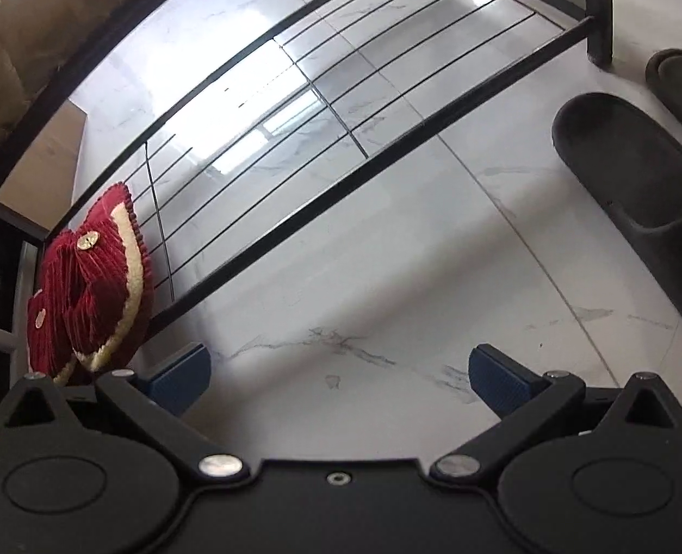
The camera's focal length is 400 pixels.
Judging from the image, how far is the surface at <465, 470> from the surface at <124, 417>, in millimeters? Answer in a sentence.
Measured in 3D, the distance from the surface at <465, 470> to the surface at <124, 417> is 64 millimeters.
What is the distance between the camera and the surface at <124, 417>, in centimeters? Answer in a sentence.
The camera is separated from the surface at <124, 417> by 7.0 centimeters.
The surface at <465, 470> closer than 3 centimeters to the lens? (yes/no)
No.
